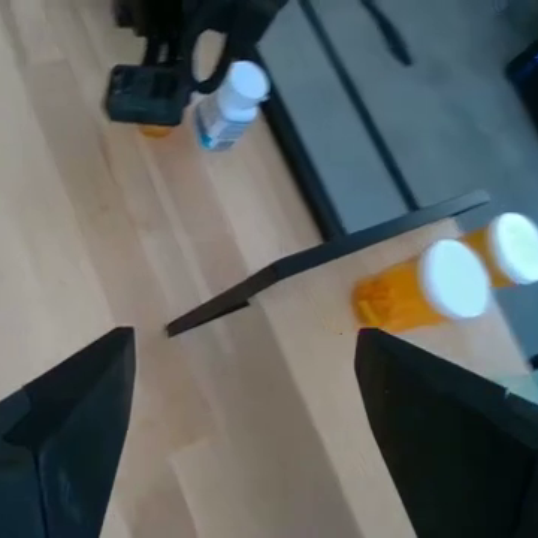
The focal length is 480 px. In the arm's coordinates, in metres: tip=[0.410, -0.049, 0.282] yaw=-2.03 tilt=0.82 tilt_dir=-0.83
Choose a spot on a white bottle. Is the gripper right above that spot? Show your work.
White bottle: at (226, 111)
Spot straight below the gripper: (75, 428)
Offset right in the image ≈ 0.100 m
Offset up in the image ≈ 0.276 m
Image right, in the arm's axes = (cos(yaw), sin(yaw)) = (cos(-2.03), sin(-2.03)) = (-0.443, -0.896)
Image up, in the arm's axes = (-sin(yaw), cos(yaw)) = (0.896, -0.443)
Move = offset right * image right + offset up * image up = 0.100 * (-0.443, -0.896) + 0.276 * (0.896, -0.443) = (0.203, -0.212) m
Target = tip + move = (0.410, -0.049) + (0.203, -0.212) = (0.613, -0.261) m
Length of the move = sqrt(0.203^2 + (-0.212)^2) = 0.294 m
Lined up (within 0.02 m)? 0.294 >= 0.02, so no
